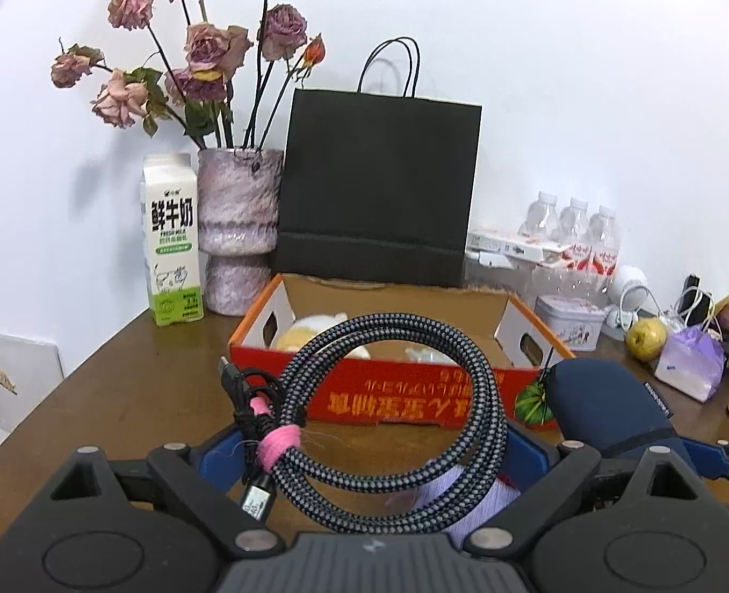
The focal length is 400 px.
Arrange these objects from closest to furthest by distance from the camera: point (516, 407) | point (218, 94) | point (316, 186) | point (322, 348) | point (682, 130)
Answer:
1. point (322, 348)
2. point (516, 407)
3. point (218, 94)
4. point (316, 186)
5. point (682, 130)

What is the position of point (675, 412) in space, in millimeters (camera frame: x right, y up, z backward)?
(403, -143, -388)

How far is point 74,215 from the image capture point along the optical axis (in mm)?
628

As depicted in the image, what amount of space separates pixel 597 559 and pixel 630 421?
0.152m

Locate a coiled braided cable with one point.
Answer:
(394, 429)

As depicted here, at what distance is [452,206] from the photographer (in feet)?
1.692

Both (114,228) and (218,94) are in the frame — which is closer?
(218,94)

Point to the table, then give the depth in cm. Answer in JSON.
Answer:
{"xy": [109, 386], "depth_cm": 35.9}

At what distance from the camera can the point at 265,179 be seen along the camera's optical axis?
0.517 metres

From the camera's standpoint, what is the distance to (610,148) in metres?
0.590

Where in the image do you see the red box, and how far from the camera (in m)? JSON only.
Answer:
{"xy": [404, 397], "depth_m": 0.340}

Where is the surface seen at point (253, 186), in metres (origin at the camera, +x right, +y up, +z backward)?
(-0.148, 0.148, -0.508)

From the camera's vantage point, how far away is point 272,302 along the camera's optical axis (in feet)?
1.547

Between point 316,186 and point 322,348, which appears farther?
point 316,186

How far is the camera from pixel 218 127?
1.618 feet

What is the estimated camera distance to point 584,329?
54.9cm

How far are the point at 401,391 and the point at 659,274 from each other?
2.199ft

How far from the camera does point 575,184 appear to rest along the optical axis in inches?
24.23

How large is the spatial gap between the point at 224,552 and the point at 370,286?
0.492 meters

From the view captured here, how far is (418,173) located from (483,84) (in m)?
0.230
